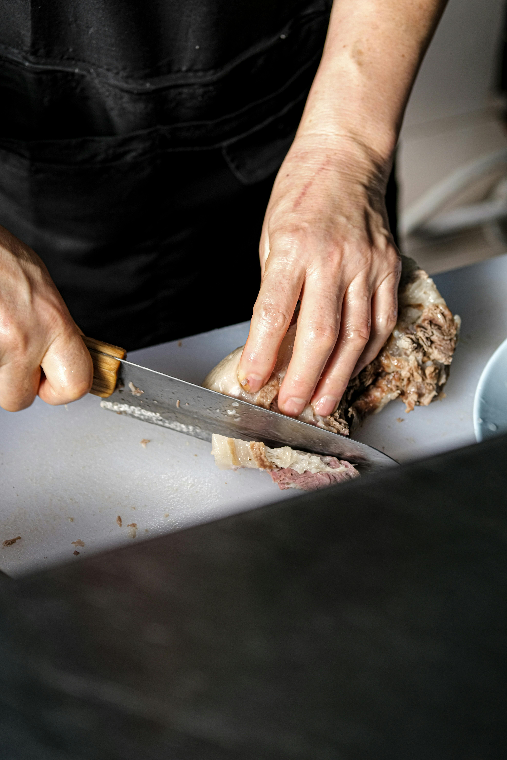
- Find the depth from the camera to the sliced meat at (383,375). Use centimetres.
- about 56.0 cm
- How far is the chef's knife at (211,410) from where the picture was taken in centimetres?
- about 51.0 cm
